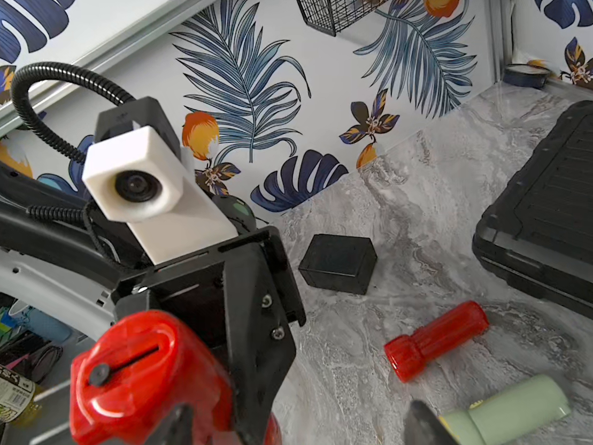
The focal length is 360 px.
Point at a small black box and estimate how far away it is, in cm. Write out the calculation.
Position in the image: (338, 262)
Opposite edges: (304, 256), (374, 267)
Size in the image = sqrt((374 - 304)**2 + (267 - 256)**2) = 71 px
Actual size ~ 11.3 cm
Distance = focal length * actual size / size in the image = 360 * 11.3 / 71 = 57.3 cm
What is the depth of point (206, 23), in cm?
59.8
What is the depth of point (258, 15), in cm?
61.6
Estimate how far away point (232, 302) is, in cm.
16.6
